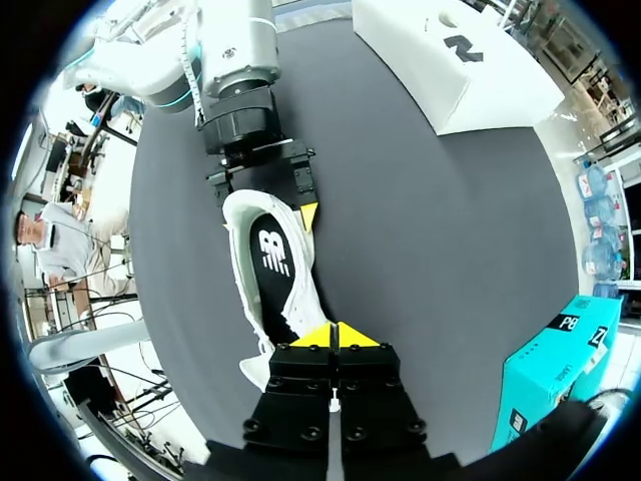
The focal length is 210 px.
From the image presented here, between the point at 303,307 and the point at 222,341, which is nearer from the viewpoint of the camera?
the point at 303,307

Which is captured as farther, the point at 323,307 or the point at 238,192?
the point at 323,307

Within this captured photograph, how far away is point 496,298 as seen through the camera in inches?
9.96

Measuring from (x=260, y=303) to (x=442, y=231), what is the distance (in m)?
0.261

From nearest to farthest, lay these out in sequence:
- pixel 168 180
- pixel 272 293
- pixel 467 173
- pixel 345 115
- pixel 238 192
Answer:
1. pixel 238 192
2. pixel 272 293
3. pixel 467 173
4. pixel 345 115
5. pixel 168 180

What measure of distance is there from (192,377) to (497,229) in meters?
0.611

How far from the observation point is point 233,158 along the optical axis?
207 millimetres

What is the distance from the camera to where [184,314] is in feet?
0.962

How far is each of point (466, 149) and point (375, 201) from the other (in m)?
0.188

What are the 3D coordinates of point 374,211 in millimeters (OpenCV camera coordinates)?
(51, -47, 277)

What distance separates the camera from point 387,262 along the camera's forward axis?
272mm

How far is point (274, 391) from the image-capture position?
0.063m

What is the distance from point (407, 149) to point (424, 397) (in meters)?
0.390

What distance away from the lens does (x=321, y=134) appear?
29.2cm

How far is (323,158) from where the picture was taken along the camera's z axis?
0.947ft

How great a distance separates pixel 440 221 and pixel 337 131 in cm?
20.4

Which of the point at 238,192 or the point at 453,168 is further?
the point at 453,168

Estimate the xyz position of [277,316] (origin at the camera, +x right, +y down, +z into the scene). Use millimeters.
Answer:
(-74, 89, 251)

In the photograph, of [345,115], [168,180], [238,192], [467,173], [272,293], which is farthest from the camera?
[168,180]

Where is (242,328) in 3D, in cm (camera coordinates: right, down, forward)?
(-14.2, 12.5, 28.3)

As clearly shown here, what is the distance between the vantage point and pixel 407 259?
0.886 feet

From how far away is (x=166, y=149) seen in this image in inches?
12.85

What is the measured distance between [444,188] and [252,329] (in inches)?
13.82
